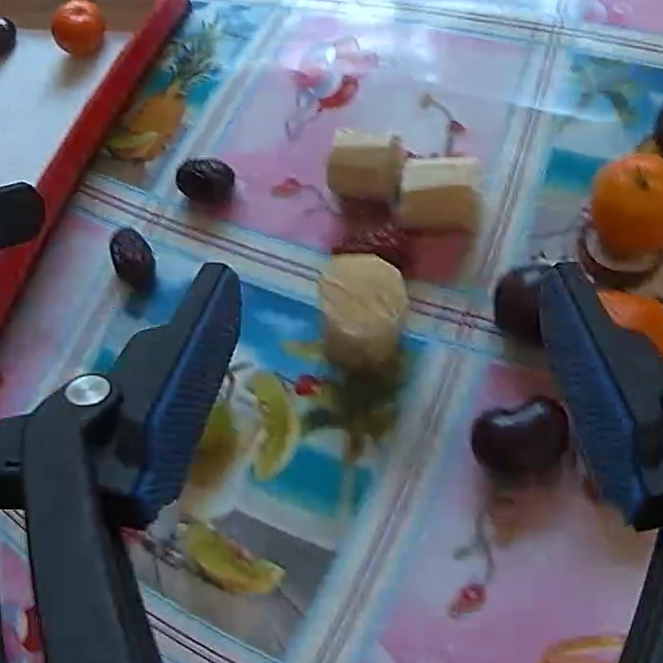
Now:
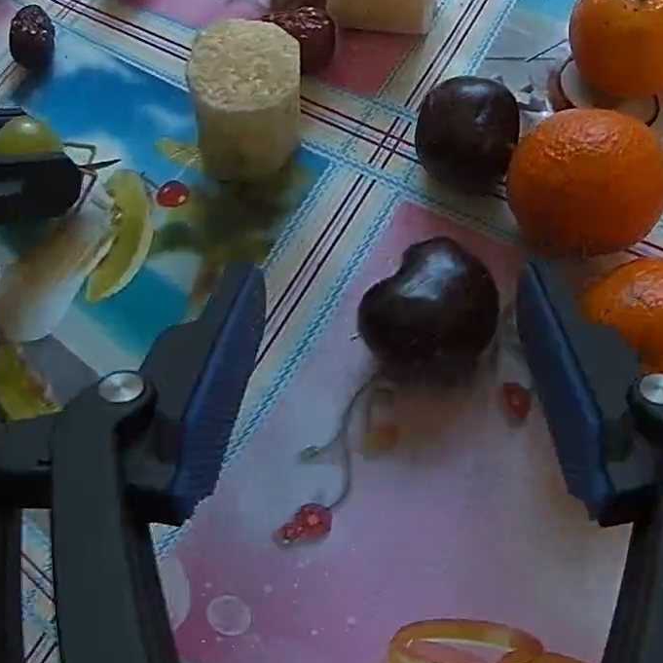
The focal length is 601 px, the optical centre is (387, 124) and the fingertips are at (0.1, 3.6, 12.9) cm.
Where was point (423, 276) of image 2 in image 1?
[524, 424]
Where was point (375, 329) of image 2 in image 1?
[487, 457]
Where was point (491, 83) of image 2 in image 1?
[540, 265]
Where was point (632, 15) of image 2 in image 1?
[638, 201]
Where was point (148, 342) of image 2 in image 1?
[320, 500]
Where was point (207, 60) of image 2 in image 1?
[335, 297]
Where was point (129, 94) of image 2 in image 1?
[242, 305]
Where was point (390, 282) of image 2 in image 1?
[489, 418]
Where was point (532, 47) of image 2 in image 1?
[561, 221]
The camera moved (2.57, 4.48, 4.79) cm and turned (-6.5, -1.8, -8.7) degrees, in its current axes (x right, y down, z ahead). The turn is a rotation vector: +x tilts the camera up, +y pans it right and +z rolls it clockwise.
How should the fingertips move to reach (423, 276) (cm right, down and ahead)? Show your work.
In image 1: (524, 424)
Lens distortion: too large to triangulate
Depth by eye ~ 11.8 cm
Right of the camera = (x - centre x) * depth / focal length = (423 - 387) * 11.8 / 601 = 0.7 cm
Down from the camera = (y - centre y) * depth / focal length = (276 - 124) * 11.8 / 601 = 3.0 cm
Offset = (right, down, depth) - fingertips = (0.7, 3.0, 11.8) - (0.1, 3.6, 12.9) = (0.6, -0.6, -1.1) cm
Between the fingers? yes
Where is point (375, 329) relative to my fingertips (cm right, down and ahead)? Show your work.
In image 1: (487, 457)
Lens distortion: too large to triangulate
Depth by eye ~ 11.8 cm
Right of the camera ~ -0.3 cm
Down from the camera ~ 4.2 cm
Offset = (right, down, depth) - fingertips = (-0.3, 4.2, 11.8) - (0.1, 3.6, 12.9) = (-0.4, 0.6, -1.1) cm
Between the fingers? yes
